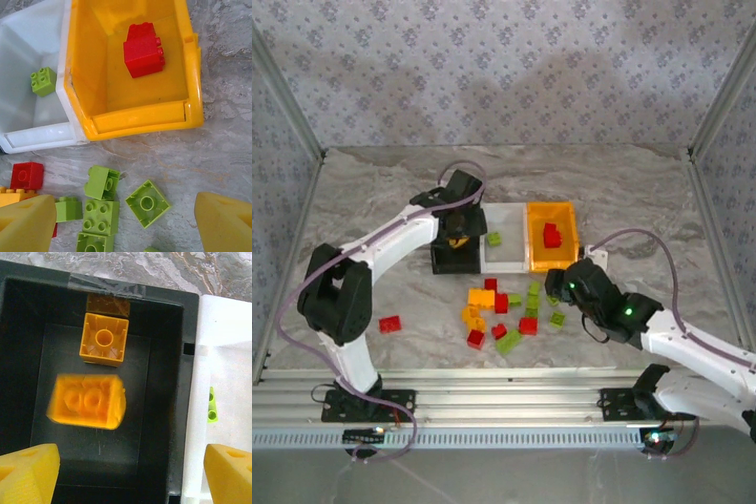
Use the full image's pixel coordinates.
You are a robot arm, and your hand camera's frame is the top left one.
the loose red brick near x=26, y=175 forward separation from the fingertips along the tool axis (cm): 13.2
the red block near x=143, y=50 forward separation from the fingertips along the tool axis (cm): 17.6
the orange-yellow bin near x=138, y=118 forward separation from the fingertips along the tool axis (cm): 11.4
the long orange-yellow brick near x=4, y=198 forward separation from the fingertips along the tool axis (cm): 11.1
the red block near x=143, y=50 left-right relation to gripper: right
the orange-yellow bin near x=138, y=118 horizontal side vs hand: right
